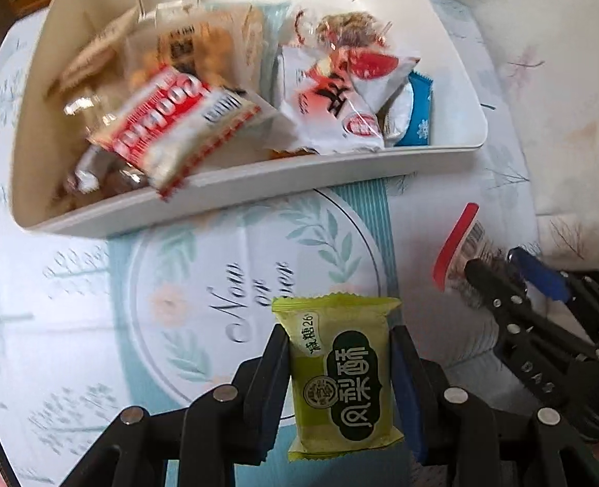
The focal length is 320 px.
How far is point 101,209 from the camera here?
131 mm

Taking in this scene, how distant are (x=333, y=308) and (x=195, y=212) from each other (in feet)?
0.451

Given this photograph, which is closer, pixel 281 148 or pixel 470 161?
pixel 281 148

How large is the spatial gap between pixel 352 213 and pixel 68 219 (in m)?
0.196

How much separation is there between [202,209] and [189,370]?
113 mm

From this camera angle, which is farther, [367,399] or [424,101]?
[424,101]

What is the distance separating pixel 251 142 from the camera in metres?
0.213

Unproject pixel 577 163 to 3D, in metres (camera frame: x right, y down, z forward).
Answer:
(0.276, -0.085, 0.220)

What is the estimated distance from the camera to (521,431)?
0.056 m

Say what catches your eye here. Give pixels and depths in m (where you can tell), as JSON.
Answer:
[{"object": "white bin", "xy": [245, 192]}, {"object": "green snack packet", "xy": [345, 375], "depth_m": 0.106}]

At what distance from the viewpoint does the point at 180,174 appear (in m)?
0.139

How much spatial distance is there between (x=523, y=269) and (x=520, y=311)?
0.233ft

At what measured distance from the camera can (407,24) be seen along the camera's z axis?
0.224 metres

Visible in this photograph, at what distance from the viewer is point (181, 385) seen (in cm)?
20.3

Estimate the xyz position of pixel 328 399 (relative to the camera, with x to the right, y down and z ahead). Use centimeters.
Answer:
(0.9, 5.6, 10.4)

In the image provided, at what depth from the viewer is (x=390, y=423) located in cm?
10.2

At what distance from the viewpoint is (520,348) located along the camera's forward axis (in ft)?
0.403
